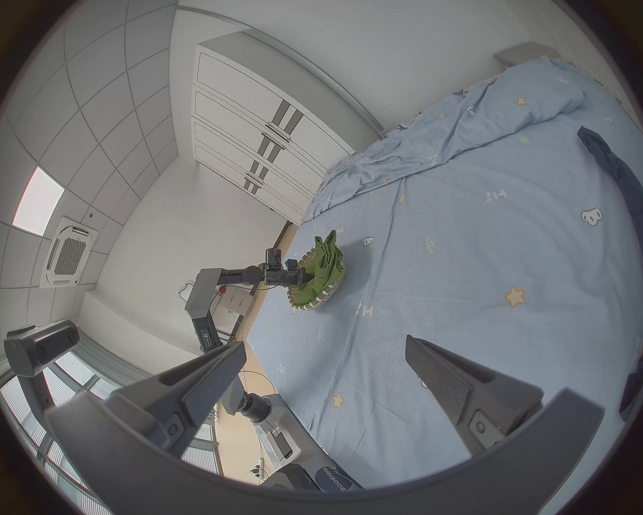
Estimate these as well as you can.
- farther of the spot at <281, 165> and the spot at <404, 114>: spot at <281, 165>
- d(the spot at <215, 131>, the spot at <393, 145>) (centimetres): 171.5
- the spot at <452, 387> distance from lens (centimetres): 4.8
- which farther the spot at <271, 174> or the spot at <395, 170>: spot at <271, 174>
- sensor-to-spot at <215, 131> distance (centimetres): 135.2
- depth at the spot at <393, 145> (centimetres): 71.5
